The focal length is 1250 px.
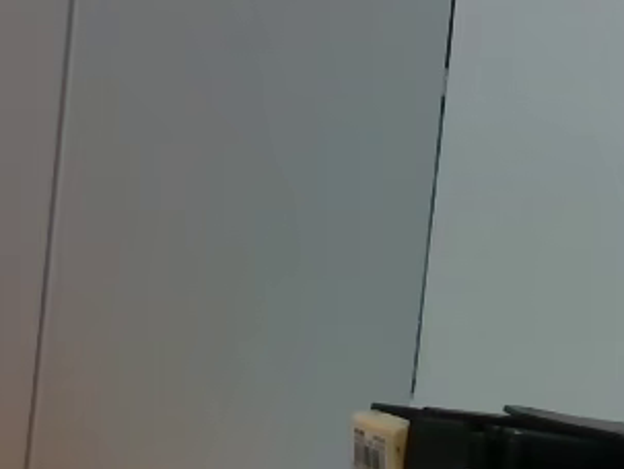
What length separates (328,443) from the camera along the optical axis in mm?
873

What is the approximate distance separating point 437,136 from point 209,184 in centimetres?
29.3

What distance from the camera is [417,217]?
95.9cm

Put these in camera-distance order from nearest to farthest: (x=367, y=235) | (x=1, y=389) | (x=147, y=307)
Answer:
(x=1, y=389) < (x=147, y=307) < (x=367, y=235)

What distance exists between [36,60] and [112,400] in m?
0.181

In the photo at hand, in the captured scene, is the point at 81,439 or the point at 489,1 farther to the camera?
the point at 489,1

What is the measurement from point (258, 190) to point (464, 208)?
0.240 m

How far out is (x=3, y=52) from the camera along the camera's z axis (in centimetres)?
59.7

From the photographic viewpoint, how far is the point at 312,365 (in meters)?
0.846

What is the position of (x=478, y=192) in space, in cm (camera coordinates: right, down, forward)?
(12.8, -3.3, 96.2)

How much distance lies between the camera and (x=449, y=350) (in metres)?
0.964

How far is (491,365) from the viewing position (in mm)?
947

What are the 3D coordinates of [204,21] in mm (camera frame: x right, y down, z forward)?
(-59, -119, 723)

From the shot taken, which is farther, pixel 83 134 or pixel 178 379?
pixel 178 379

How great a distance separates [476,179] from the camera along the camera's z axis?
0.964 m

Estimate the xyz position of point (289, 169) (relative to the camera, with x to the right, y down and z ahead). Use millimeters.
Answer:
(-14, -41, 808)

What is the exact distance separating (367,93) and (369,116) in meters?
0.016

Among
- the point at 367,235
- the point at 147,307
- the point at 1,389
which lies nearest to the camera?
the point at 1,389

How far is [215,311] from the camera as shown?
29.47 inches

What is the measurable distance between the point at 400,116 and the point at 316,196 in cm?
12.5

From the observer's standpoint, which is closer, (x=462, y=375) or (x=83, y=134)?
(x=83, y=134)

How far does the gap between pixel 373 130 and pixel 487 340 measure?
0.614 ft

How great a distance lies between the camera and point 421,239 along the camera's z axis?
969mm
